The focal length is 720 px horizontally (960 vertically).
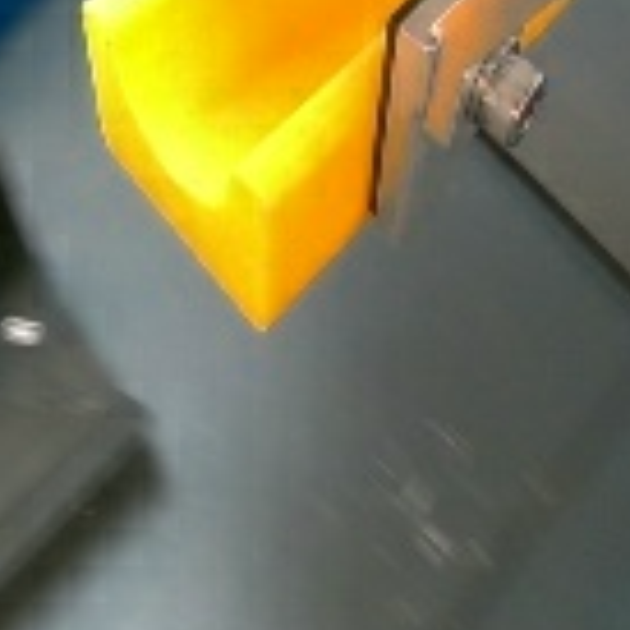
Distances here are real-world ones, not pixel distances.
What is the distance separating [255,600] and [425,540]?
71 millimetres

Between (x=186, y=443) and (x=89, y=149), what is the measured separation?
0.448ft

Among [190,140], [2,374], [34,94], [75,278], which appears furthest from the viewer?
[34,94]

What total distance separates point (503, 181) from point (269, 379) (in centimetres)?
14.4

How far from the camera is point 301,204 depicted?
0.383ft

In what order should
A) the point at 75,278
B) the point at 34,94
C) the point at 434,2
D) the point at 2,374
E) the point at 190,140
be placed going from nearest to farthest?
the point at 434,2 → the point at 190,140 → the point at 2,374 → the point at 75,278 → the point at 34,94

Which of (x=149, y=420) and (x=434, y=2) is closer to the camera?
(x=434, y=2)

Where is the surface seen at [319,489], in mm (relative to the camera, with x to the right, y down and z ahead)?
(2, 54, 307)

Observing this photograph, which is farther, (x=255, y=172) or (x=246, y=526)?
(x=246, y=526)

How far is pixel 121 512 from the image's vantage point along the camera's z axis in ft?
0.98

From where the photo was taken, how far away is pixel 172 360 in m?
0.33

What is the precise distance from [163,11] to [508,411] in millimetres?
236

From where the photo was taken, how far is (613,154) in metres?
0.34

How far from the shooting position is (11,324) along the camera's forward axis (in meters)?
0.32

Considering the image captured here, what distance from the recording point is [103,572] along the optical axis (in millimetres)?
291

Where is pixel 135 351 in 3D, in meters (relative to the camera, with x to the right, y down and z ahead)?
(-0.082, 0.012, 0.327)

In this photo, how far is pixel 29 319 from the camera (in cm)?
32.3

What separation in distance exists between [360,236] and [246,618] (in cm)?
14.4

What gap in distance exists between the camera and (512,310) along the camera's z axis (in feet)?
1.12

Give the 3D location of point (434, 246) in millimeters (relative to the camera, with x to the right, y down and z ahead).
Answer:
(58, -26, 353)

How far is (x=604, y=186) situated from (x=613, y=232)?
17mm

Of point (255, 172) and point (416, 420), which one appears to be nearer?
point (255, 172)

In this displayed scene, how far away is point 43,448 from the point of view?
301 mm
